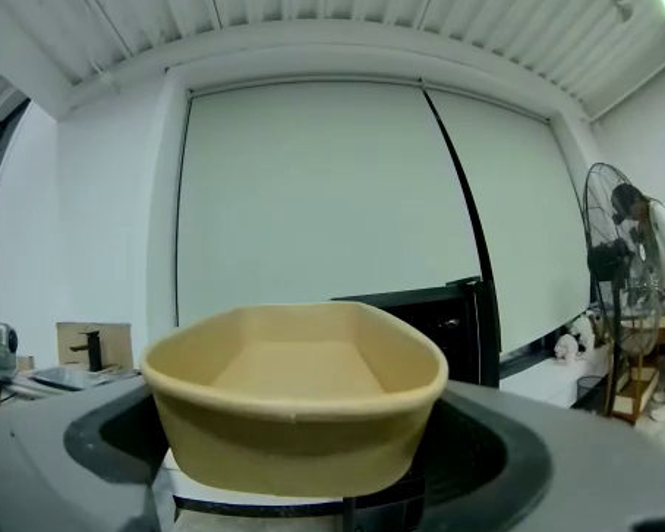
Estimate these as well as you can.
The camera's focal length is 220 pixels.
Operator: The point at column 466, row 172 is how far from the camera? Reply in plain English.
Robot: The point at column 466, row 172 lies at roughly 135.3 centimetres from the camera.
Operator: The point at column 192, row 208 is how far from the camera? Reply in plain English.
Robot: The point at column 192, row 208 lies at roughly 107.4 centimetres from the camera.
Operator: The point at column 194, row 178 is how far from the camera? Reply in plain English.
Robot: The point at column 194, row 178 lies at roughly 110.8 centimetres from the camera.
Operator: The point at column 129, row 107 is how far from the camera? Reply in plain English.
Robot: The point at column 129, row 107 lies at roughly 91.3 centimetres from the camera.
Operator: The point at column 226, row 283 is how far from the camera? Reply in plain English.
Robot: The point at column 226, row 283 lies at roughly 103.1 centimetres from the camera.
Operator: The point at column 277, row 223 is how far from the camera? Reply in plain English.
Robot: The point at column 277, row 223 lies at roughly 112.3 centimetres from the camera.
